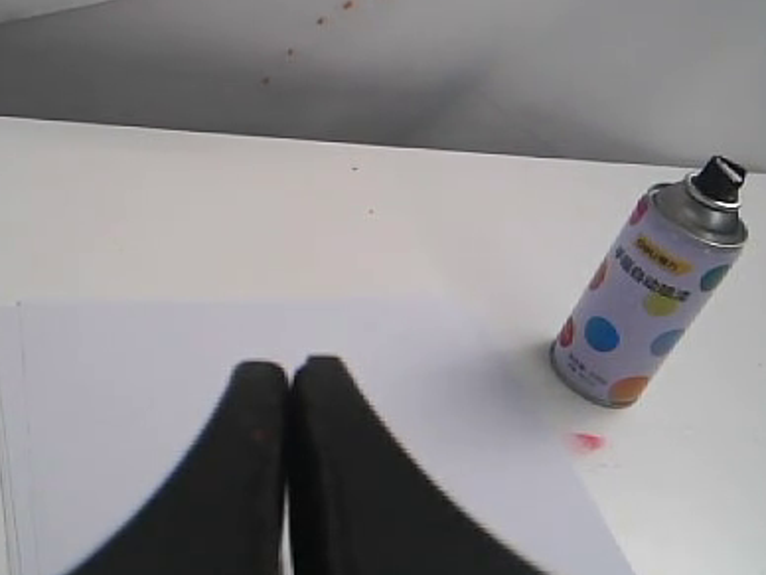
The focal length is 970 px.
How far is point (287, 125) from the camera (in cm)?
85.6
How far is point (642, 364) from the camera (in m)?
0.585
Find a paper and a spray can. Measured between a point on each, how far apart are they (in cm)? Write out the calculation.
Paper: at (107, 386), depth ~ 51.7 cm
Spray can: at (676, 247), depth ~ 54.0 cm
Gap in the image plane ~ 31.9 cm
Depth gap = 54.0 - 51.7 = 2.3 cm
Straight-line distance = sqrt(gap in the image plane**2 + depth gap**2) = sqrt(31.9**2 + 2.3**2) = 32.0 cm
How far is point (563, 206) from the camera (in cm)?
79.1
